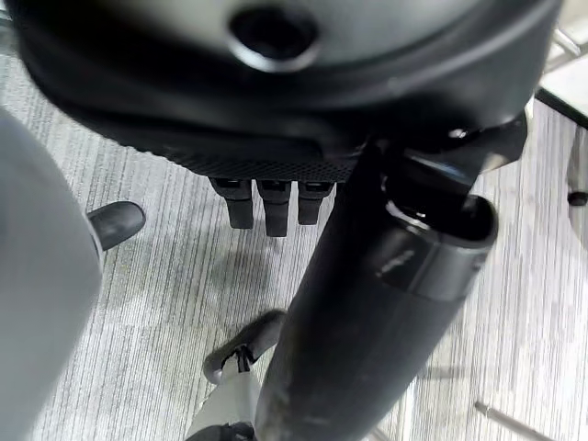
### What is the distance between the camera and the spot at pixel (213, 357) (m)?
0.578

### How far back from the lens is the spot at pixel (186, 285) (m)?
0.585

### How far away from the viewer does the spot at pixel (117, 333) sit (m)?
0.542

### If I'm looking through this camera, how far away is the spot at pixel (136, 314) (m)?
0.553

### Check if the spot at pixel (282, 201) is closer to camera than the spot at pixel (442, 321). Write 1 for yes and 0 for no.
0

### Estimate how far from the lens the spot at pixel (155, 153) is. Use m.
0.074

### Q: distance between the spot at pixel (442, 321) and the spot at pixel (186, 285) (m)?
0.600

